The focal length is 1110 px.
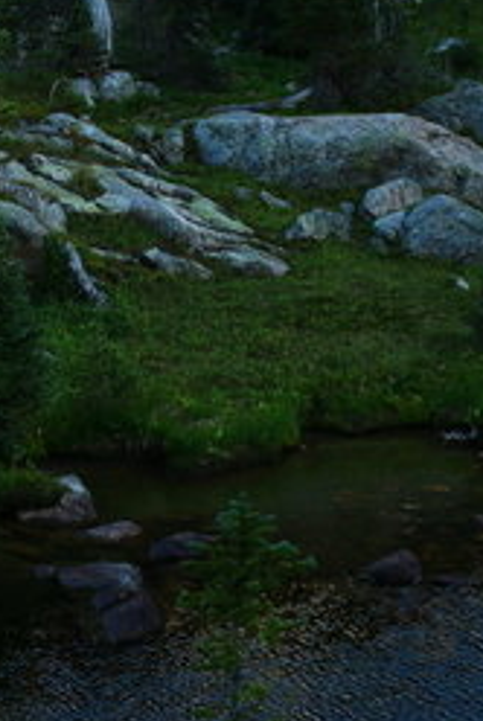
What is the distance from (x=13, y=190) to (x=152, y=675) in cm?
1918

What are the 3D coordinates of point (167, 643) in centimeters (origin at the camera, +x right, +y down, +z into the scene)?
(-97, 352, 1455)

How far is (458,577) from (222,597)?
369 inches

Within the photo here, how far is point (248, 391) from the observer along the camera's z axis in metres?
24.2

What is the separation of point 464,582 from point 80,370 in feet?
31.2

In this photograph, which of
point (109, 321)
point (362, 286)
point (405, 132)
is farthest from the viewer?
point (405, 132)

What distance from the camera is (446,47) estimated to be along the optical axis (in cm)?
5473

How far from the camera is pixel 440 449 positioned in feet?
76.9

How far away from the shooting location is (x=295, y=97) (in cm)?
4740

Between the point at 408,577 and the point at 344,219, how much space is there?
21.8 m

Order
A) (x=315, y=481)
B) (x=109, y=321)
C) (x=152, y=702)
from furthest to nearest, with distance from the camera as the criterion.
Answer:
(x=109, y=321), (x=315, y=481), (x=152, y=702)

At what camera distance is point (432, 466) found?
2221 centimetres

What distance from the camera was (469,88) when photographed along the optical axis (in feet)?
159

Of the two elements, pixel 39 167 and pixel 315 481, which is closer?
pixel 315 481

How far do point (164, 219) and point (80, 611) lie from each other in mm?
19176

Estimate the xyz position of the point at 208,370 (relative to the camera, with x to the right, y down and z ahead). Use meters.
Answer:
(-0.76, 0.18, 24.79)

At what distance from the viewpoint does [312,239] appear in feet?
117

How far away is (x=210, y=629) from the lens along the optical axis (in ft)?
48.9

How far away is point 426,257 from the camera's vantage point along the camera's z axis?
116ft

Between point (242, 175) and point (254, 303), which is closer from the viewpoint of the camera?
point (254, 303)

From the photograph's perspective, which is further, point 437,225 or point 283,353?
point 437,225

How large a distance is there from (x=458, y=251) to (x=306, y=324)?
8.62 m

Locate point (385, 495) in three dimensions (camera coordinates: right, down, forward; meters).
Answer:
(2.51, 2.32, 20.43)
